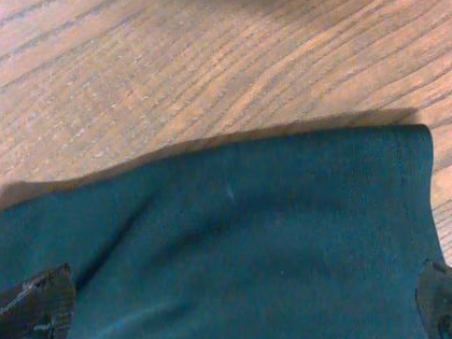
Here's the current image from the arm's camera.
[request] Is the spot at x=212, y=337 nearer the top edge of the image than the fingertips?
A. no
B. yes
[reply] A
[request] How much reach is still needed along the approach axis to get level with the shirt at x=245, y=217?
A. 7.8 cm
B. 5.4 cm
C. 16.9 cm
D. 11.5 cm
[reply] D
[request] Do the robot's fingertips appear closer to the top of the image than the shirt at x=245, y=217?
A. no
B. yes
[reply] A
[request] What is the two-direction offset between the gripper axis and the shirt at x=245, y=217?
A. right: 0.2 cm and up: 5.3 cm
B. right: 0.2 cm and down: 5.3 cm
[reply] B
